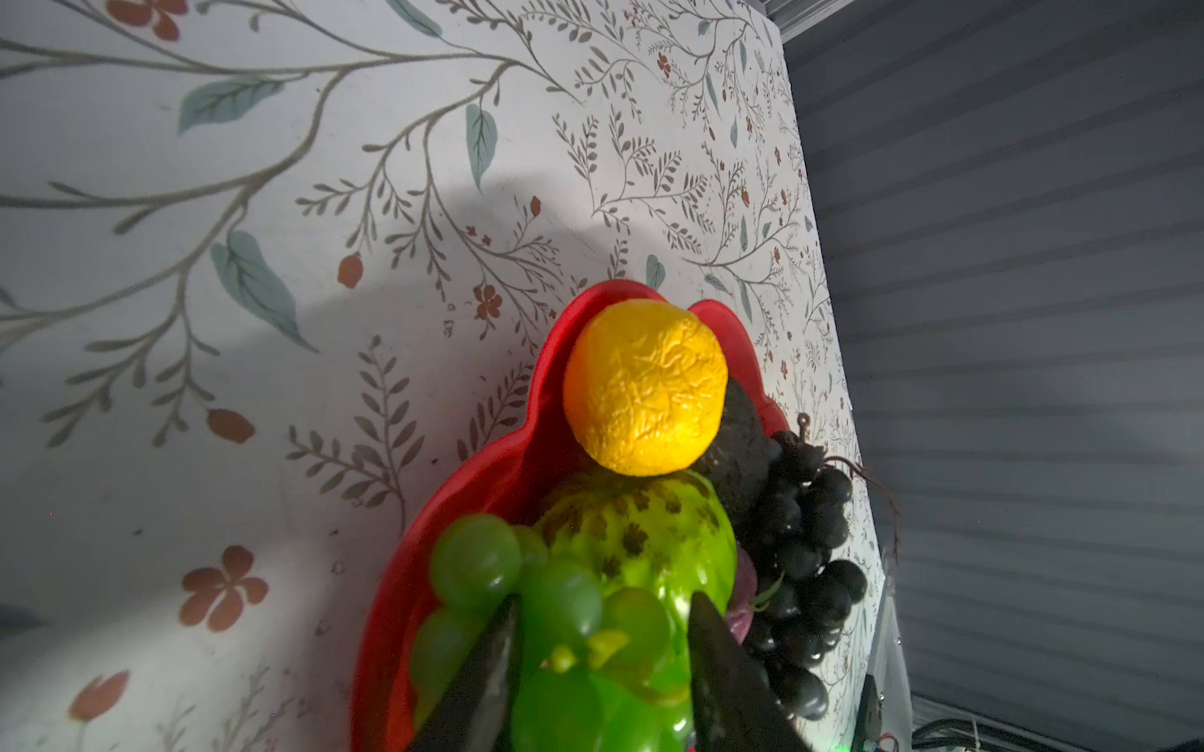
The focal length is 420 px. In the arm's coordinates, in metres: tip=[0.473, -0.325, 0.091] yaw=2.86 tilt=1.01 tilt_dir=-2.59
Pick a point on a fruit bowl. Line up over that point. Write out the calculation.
Fruit bowl: pixel (508, 476)
Spot straight below the gripper: (599, 621)
Error right in the image ≈ -0.004 m
Error up in the image ≈ 0.029 m
Image right, in the arm's axes = (cos(yaw), sin(yaw)) = (cos(2.86), sin(2.86)) = (-0.961, 0.278)
Image up, in the arm's axes = (-sin(yaw), cos(yaw)) = (-0.278, -0.961)
Move = error right * image right + error up * image up = -0.004 * (-0.961, 0.278) + 0.029 * (-0.278, -0.961) = (-0.004, -0.029) m
Target = tip + move = (0.473, -0.325) + (-0.004, -0.029) = (0.469, -0.354) m
Distance to move = sqrt((-0.004)^2 + (-0.029)^2) = 0.029 m
Lined up to begin with (within 0.02 m)? 0.029 >= 0.02, so no
